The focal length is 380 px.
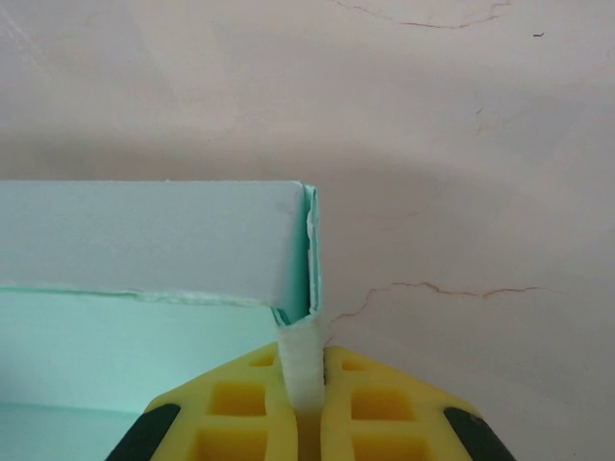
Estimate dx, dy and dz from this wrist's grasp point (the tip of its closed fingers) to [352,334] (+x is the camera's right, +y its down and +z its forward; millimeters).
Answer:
(19, 11, 68)

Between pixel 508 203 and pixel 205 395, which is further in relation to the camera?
pixel 508 203

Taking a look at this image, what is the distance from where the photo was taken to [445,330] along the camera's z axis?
15.9 centimetres

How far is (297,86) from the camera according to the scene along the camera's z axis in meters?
0.22

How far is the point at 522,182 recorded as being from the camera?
7.32 inches

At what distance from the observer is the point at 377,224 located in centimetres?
18.3

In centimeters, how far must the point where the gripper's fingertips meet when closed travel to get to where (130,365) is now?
7.2

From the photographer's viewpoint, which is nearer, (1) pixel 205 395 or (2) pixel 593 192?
(1) pixel 205 395

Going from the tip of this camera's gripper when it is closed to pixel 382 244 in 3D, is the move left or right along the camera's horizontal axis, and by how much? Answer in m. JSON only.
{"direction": "right", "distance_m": 0.035}

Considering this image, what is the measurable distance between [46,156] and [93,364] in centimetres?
14.6

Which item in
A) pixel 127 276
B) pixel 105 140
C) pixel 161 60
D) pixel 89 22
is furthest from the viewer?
pixel 89 22

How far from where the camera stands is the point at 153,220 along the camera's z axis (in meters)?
0.07

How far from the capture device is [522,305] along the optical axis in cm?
16.1

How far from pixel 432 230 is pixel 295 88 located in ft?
0.38

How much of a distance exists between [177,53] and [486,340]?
24.4cm

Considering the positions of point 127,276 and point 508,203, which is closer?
point 127,276

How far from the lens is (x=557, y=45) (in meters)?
0.22

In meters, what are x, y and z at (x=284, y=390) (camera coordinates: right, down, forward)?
(-0.004, 0.029, 0.069)

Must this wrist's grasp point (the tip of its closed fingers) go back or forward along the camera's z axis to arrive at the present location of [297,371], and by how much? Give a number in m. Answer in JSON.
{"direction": "back", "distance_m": 0.031}

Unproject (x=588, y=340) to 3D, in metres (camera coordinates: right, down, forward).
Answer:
(0.116, 0.045, 0.153)

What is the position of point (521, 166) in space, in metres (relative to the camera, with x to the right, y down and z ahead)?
(0.109, -0.032, 0.190)

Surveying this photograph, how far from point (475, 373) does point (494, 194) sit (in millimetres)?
86

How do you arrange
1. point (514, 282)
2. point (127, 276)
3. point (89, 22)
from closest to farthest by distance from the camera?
point (127, 276)
point (514, 282)
point (89, 22)

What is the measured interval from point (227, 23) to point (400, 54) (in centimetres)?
11.8

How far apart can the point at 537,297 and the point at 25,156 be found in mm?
280

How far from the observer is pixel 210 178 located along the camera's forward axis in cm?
20.1

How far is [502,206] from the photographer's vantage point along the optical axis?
0.18 meters
